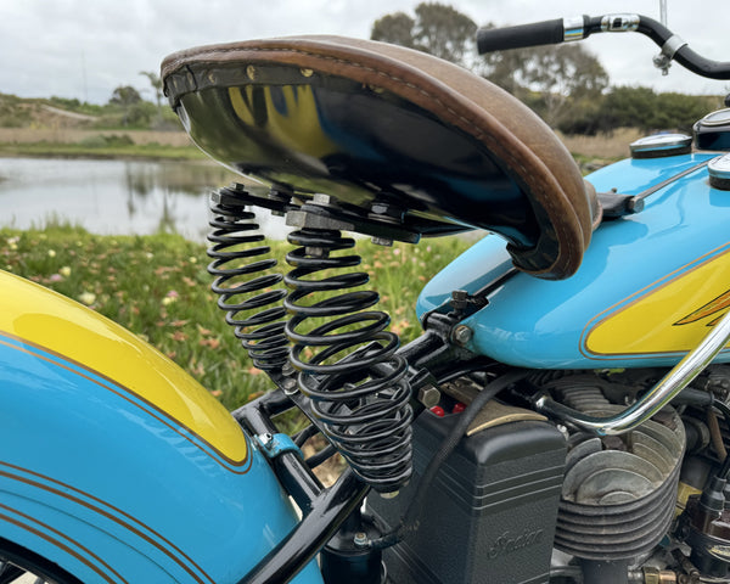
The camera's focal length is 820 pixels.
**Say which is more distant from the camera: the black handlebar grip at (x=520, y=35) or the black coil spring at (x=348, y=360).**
black handlebar grip

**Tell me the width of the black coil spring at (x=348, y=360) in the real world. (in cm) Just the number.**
8.3

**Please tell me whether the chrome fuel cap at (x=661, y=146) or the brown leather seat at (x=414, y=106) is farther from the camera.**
chrome fuel cap

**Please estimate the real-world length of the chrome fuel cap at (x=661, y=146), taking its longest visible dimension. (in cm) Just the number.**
6.4

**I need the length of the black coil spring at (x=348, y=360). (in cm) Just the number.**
22.0

